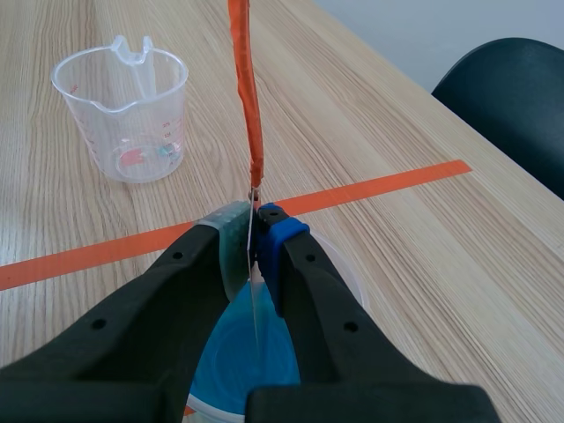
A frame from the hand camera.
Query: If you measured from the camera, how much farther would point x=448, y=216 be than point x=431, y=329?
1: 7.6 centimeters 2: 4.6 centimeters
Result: 1
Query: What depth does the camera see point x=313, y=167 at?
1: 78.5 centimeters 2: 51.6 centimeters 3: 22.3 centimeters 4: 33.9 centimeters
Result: 4
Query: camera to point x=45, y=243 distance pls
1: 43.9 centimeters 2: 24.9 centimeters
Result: 2
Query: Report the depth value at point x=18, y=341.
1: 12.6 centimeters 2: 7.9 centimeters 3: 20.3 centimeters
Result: 3
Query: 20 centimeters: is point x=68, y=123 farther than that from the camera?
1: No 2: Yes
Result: 2
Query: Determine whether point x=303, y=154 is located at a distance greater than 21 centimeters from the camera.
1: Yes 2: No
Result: 1
